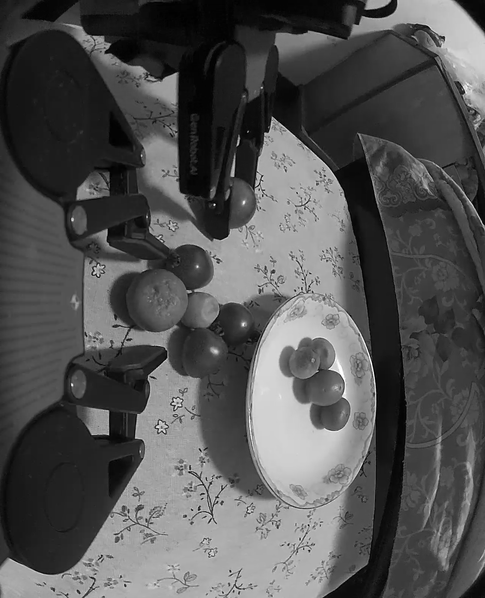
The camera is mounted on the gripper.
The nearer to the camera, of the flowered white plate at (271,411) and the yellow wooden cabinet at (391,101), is the flowered white plate.
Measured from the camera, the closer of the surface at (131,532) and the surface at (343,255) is the surface at (131,532).
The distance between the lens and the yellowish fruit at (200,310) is 172 millimetres.
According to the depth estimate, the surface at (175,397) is 167 millimetres from the camera.
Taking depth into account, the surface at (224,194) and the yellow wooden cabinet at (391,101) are 757 millimetres apart.
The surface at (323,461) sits 217 millimetres from the camera.
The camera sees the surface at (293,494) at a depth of 167 millimetres.
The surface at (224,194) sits 162 millimetres from the camera.
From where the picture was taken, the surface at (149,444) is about 148 millimetres away.
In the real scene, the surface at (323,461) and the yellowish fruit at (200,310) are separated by 182 millimetres, point to point.
